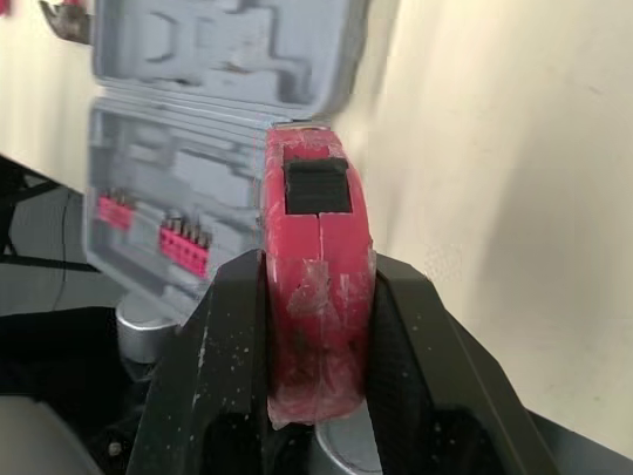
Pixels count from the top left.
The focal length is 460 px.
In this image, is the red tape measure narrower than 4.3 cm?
yep

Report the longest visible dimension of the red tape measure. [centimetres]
about 6.1 cm

